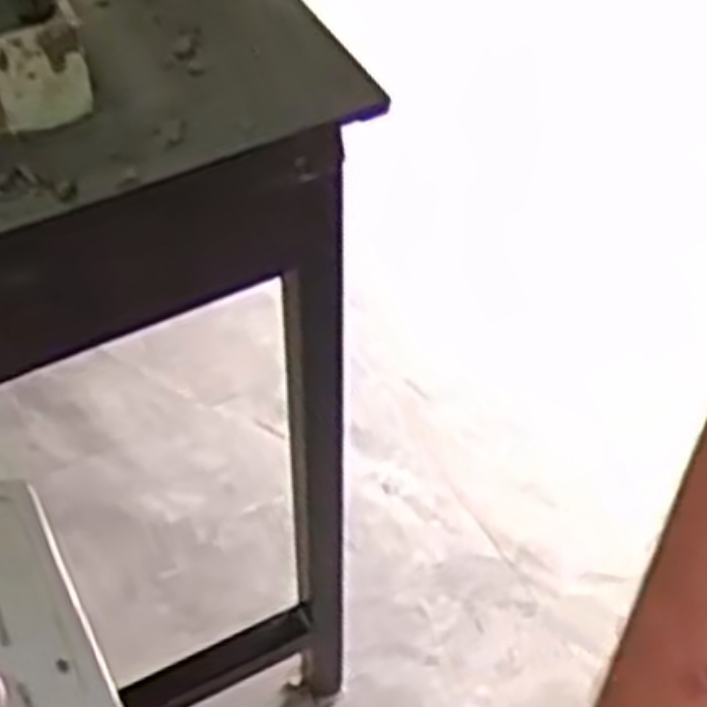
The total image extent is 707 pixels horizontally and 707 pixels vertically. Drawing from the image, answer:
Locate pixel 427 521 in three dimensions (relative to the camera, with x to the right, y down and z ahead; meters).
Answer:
(0.088, 0.199, 1.479)

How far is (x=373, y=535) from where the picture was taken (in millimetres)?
1457

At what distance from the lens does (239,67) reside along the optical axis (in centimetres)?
76.5

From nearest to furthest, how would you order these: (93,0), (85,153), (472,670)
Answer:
(85,153)
(93,0)
(472,670)

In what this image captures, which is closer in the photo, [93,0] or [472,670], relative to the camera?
[93,0]

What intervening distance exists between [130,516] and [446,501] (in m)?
0.376

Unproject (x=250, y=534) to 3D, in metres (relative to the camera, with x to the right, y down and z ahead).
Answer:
(-0.121, 0.213, 1.474)

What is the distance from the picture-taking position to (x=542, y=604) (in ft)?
4.654

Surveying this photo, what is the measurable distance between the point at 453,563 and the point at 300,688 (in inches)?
9.40

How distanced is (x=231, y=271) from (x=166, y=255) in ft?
0.177

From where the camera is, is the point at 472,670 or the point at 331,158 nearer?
the point at 331,158

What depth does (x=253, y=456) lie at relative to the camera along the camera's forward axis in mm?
1551

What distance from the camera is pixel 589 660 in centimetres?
135.6

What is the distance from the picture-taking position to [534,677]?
1345 millimetres

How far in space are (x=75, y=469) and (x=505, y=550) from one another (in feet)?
1.763

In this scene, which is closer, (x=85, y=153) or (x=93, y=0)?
(x=85, y=153)

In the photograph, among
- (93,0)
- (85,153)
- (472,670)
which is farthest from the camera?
(472,670)

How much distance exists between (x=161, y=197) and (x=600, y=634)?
876mm

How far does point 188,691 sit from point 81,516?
0.374 metres

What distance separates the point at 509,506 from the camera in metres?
1.519

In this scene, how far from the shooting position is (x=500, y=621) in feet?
4.587

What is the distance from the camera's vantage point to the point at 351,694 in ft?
4.384

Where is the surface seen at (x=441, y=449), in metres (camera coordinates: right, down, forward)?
(0.111, 0.121, 1.565)
